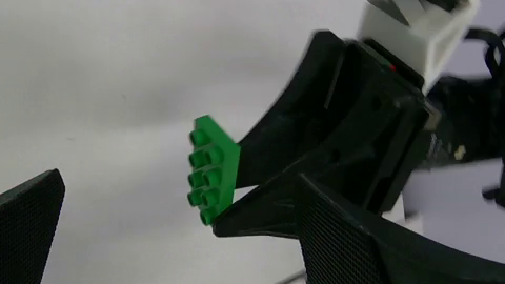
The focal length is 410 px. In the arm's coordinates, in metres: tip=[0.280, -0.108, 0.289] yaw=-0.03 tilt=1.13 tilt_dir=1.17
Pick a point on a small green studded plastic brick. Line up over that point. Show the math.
Small green studded plastic brick: at (216, 157)
Spot straight below the gripper: (1, 177)
Error right in the image ~ 0.051 m
Error up in the image ~ 0.011 m
Image right, in the arm's axes = (cos(yaw), sin(yaw)) = (cos(-0.03), sin(-0.03)) = (1.000, -0.030)
Image up, in the arm's axes = (-sin(yaw), cos(yaw)) = (0.030, 1.000)
Move = error right * image right + error up * image up = 0.051 * (1.000, -0.030) + 0.011 * (0.030, 1.000) = (0.051, 0.009) m
New position = tip + move = (0.280, -0.108) + (0.051, 0.009) = (0.331, -0.099) m
Length of the move = sqrt(0.051**2 + 0.009**2) = 0.052 m
Lined up to begin with (within 0.02 m)? 0.052 >= 0.02, so no
